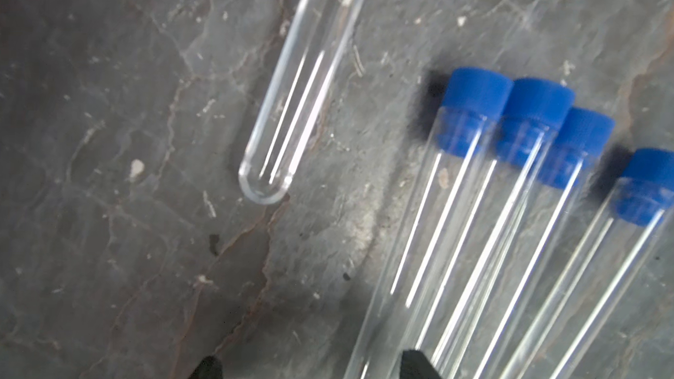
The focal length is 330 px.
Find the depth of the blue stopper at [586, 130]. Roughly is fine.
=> about 9 cm
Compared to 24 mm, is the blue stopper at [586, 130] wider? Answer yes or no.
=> no
